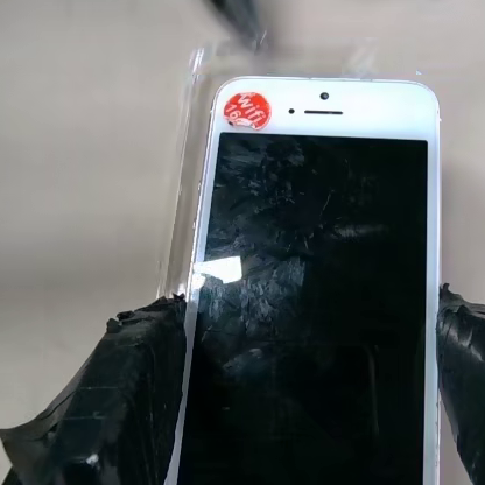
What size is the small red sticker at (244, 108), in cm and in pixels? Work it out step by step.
Real span ≈ 1.1 cm
Endpoints: (226, 104), (271, 114)
Span in the image = √((271 - 226)² + (114 - 104)²) = 46 px
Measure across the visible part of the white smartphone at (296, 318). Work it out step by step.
Real span ≈ 5.2 cm
Endpoints: (187, 318), (435, 319)
Span in the image = √((435 - 187)² + (319 - 318)²) = 248 px
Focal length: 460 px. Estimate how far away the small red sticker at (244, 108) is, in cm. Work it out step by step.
Depth = focal length · real span / span in the image = 460 · 1.1 / 46 = 11.0 cm
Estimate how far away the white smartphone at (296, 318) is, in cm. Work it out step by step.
Depth = focal length · real span / span in the image = 460 · 5.2 / 248 = 9.6 cm
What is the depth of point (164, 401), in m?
0.08
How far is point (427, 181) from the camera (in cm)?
10.4
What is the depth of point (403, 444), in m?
0.09
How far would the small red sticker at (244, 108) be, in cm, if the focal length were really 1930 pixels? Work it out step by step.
Depth = focal length · real span / span in the image = 1930 · 1.1 / 46 = 46.2 cm
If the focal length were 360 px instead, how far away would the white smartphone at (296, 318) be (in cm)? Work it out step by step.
Depth = focal length · real span / span in the image = 360 · 5.2 / 248 = 7.5 cm
